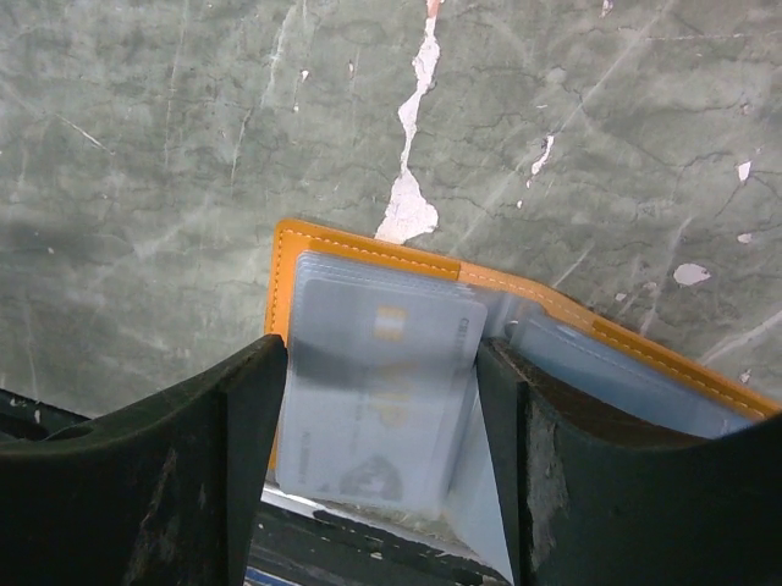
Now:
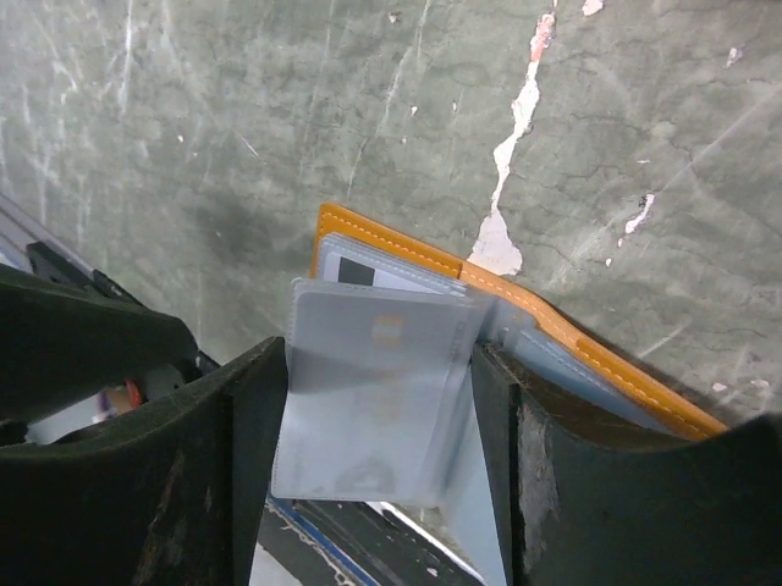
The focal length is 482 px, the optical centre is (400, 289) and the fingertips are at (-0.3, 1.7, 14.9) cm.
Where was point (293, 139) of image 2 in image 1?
[151, 120]
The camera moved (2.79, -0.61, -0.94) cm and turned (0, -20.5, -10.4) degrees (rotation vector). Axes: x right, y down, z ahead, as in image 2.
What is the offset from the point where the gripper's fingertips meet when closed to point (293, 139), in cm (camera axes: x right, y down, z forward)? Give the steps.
Same point in image 1: (151, 120)
Lens distortion: small
Without the rotation = (151, 120) rotated by (0, 20.5, 10.4) degrees = (372, 113)
Disparity in x = 372 − 293 = 79 px
Pixels from centre = 372 − 400 = -28 px
Depth = (focal length × move right − pixels from centre × move ahead) ÷ disparity = (482 × 2.79 − (-28) × (-0.94)) ÷ 79 = (1344.78 − 26.32) ÷ 79 = 1318.46 ÷ 79 = 16.7 cm
Right of the camera = (x − centre x) × depth ÷ focal length = (293 − 400) × 16.7 ÷ 482 = -3.7 cm
Down from the camera = (y − centre y) × depth ÷ focal length = (139 − 289) × 16.7 ÷ 482 = -5.2 cm
From the fingertips = (right, down, depth) − fingertips = (-3.7, -5.2, 16.7) − (-0.3, 1.7, 14.9) = (-3.4, -6.9, 1.8) cm
Is that point where the fingertips would close? no
